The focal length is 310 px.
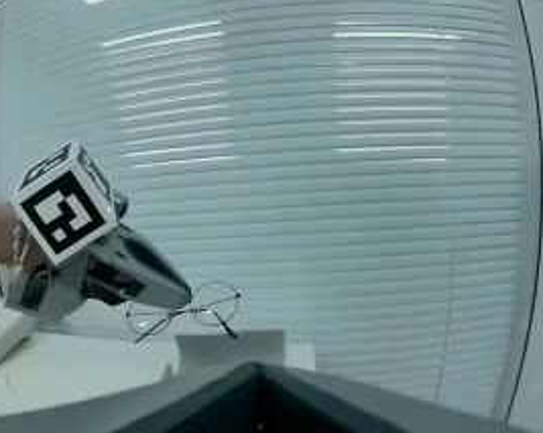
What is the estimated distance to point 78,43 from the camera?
19.06 inches

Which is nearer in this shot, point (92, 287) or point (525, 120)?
point (92, 287)

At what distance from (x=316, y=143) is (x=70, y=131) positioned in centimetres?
44.9

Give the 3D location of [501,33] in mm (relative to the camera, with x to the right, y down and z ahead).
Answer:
(400, -322, 414)

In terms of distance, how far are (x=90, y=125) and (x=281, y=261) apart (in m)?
0.421

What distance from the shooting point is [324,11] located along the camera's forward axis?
1.456 ft

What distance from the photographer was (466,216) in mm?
468

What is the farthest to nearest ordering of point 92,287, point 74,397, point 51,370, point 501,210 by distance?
point 501,210
point 51,370
point 74,397
point 92,287

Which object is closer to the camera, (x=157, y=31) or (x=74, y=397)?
(x=74, y=397)

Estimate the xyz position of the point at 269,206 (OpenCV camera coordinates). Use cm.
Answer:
(-0.3, -1.7, 49.5)

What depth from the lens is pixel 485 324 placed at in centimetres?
48.5

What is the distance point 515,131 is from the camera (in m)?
0.438

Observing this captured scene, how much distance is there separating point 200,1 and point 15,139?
45.7 centimetres

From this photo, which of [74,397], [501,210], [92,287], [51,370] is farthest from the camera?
[501,210]

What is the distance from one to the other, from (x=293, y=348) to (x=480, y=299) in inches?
13.78

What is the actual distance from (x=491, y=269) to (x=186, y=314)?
55.5 centimetres

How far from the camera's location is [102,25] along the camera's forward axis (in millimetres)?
477

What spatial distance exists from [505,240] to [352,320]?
12.17 inches

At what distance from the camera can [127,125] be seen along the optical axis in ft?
1.631

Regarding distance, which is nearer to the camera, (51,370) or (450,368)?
(51,370)

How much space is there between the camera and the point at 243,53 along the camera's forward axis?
0.466 metres

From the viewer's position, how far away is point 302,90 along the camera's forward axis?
46.6cm

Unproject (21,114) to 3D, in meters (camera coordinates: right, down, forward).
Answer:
(-0.507, -0.206, 0.510)
